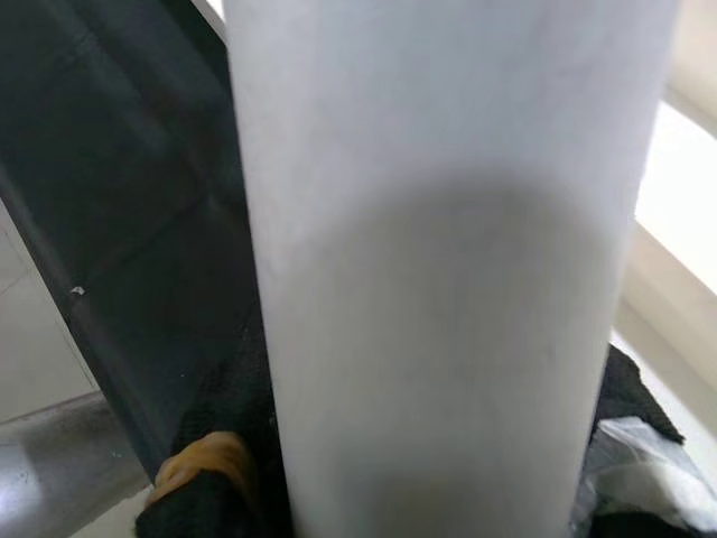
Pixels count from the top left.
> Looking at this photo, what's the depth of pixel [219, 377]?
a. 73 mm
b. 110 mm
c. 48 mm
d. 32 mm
a. 73 mm
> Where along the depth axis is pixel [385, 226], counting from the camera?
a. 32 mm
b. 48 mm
b. 48 mm
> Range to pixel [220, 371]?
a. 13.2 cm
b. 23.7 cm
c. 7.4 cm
c. 7.4 cm
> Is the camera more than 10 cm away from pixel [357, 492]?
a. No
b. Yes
a. No
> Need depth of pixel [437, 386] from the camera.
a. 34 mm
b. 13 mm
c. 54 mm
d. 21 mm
c. 54 mm
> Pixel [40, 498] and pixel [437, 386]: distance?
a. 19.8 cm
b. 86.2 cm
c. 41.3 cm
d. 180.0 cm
c. 41.3 cm
